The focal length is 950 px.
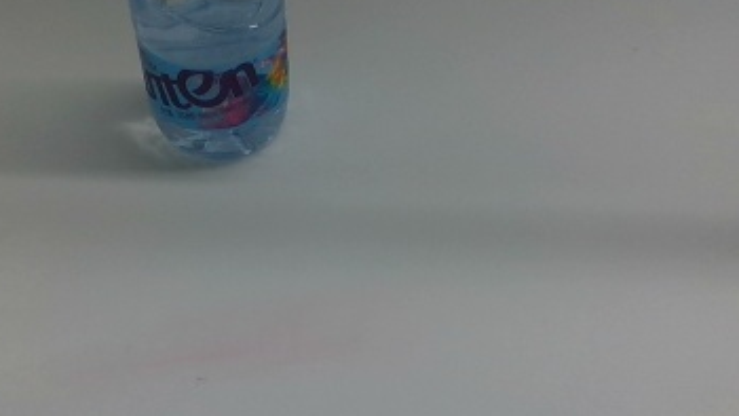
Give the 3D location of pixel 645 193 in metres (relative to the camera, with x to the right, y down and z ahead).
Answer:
(0.125, -0.007, 0.442)

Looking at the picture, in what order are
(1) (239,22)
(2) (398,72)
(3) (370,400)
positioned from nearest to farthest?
(3) (370,400), (1) (239,22), (2) (398,72)

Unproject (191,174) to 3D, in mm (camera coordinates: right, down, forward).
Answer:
(-83, -16, 441)

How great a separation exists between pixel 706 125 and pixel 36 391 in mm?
331

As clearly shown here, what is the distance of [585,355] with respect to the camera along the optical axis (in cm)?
38.3

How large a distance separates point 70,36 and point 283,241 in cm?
18.4

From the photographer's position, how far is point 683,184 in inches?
17.58

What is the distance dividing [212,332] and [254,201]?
0.072 m

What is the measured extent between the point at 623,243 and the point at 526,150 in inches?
2.61

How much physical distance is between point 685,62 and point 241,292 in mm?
266

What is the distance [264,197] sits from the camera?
1.417 ft

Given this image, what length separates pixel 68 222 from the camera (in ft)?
1.376

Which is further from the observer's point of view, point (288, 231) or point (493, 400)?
point (288, 231)

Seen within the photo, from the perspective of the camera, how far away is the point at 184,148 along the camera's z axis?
444 millimetres

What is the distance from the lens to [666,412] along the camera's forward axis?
0.367 m

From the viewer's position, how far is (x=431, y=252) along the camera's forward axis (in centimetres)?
41.4

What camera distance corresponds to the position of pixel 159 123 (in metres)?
0.443

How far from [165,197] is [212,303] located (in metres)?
0.065

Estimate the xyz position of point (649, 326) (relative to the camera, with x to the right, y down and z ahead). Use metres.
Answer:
(0.114, 0.048, 0.394)

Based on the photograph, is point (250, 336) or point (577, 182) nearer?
point (250, 336)

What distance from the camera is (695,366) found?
1.251 ft

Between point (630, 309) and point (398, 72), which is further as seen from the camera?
point (398, 72)

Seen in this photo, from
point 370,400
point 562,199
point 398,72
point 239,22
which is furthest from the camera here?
point 398,72
